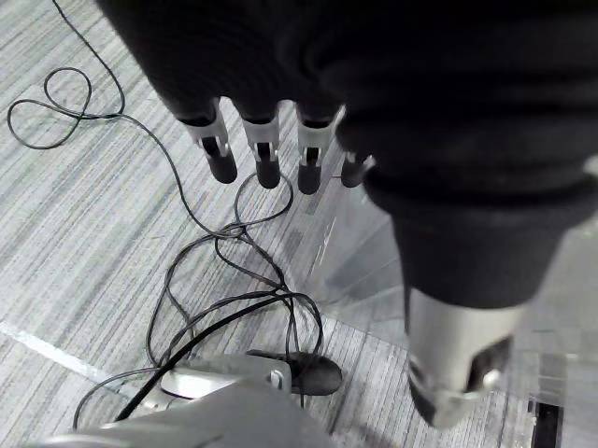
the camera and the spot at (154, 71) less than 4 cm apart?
No.

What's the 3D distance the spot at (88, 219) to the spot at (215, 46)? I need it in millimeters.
672

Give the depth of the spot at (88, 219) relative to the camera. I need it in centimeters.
58.2

